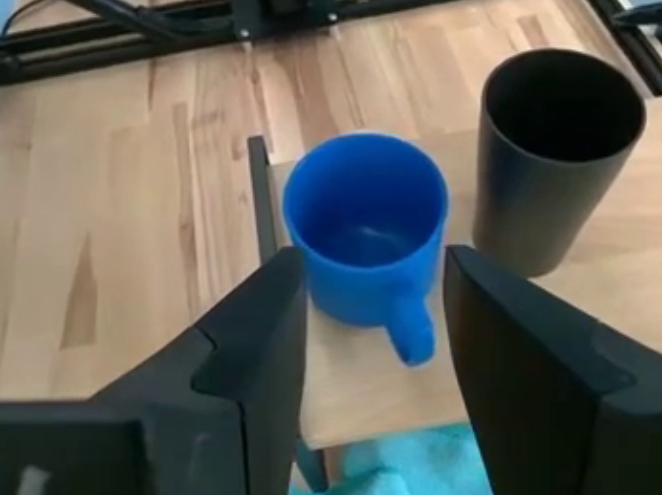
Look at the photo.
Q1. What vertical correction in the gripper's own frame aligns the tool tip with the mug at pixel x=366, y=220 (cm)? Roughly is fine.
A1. 12 centimetres down.

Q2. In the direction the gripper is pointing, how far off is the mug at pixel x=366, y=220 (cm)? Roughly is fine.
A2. 26 centimetres.

